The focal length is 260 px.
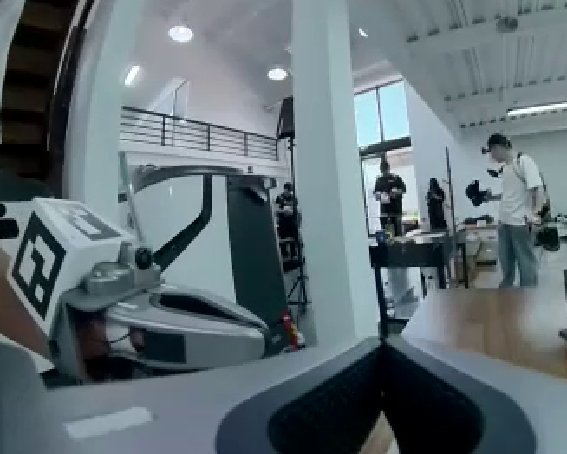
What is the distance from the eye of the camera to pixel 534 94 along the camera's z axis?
2.55 m

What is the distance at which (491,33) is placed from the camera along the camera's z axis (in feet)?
5.19

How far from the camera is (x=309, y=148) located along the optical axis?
1213mm

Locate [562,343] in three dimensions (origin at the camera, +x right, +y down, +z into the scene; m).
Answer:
(0.552, 0.276, 0.318)

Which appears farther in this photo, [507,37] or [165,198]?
[507,37]

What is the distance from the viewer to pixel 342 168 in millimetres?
1135

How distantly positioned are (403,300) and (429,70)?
292.8 cm

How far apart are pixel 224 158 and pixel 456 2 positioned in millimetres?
6609

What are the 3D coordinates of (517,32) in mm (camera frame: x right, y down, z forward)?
(1989, -1872, 1372)

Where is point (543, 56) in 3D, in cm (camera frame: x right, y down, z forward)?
(303.5, -221.5, 176.3)

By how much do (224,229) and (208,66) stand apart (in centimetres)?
715.4

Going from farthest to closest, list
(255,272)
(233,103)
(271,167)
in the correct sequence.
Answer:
(271,167) > (233,103) > (255,272)

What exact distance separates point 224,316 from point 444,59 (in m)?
3.65

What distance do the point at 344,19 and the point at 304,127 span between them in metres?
0.70

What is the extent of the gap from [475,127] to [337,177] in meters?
4.71

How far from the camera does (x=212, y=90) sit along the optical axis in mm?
6878

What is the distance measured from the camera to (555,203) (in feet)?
10.43

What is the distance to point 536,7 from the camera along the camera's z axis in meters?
1.16

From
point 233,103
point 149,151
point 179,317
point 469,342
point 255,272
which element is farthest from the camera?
point 233,103

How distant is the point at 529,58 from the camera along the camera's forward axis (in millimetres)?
1898

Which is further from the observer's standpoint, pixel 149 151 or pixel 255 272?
pixel 149 151

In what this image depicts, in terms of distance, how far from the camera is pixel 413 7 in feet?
5.67
